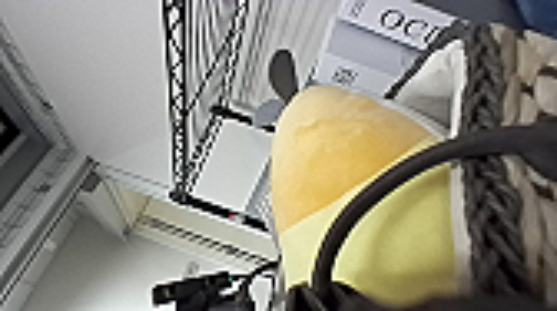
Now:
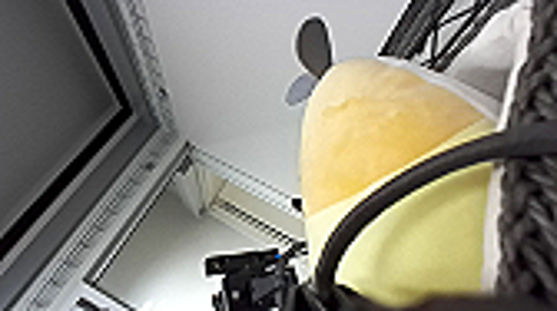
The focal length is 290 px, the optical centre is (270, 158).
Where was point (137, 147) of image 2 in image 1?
[27, 169]
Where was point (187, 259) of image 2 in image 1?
[115, 287]
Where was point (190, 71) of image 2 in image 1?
[68, 77]
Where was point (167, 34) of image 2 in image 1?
[31, 39]
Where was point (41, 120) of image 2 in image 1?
out of view
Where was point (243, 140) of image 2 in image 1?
[145, 147]
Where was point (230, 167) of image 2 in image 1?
[141, 178]
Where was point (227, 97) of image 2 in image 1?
[114, 102]
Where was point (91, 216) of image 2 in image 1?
out of view
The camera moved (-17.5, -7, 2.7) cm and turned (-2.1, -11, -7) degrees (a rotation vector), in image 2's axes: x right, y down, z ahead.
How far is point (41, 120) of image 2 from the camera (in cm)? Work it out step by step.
Same point in image 1: out of view, so can't triangulate
Estimated depth ≈ 136.3 cm
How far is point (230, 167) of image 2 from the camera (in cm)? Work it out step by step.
Same point in image 1: (141, 178)
Lens distortion: small
With the camera's turn undone = (141, 178) rotated by (2.1, 11, 7) degrees = (202, 155)
Shift in x = 202 - 230 = -28 px
Pixels from centre = 202 - 270 = -68 px
Depth = (focal length * move right - pixels from centre * move ahead) / shift = (290 * (-17.5) - (-68) * 2.7) / (-28) = (-5075 - (-183.6)) / (-28) = -4891.4 / (-28) = 174.7 cm
